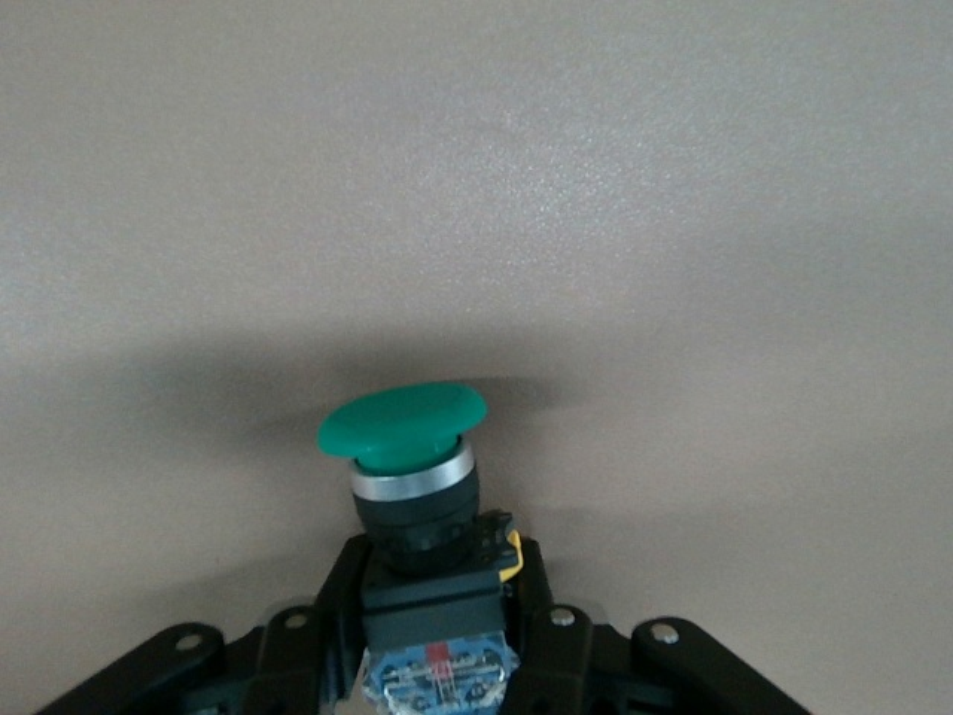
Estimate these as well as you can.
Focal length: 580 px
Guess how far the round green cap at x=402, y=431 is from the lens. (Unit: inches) 5.0 inches
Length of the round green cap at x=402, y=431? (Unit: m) 0.038 meters
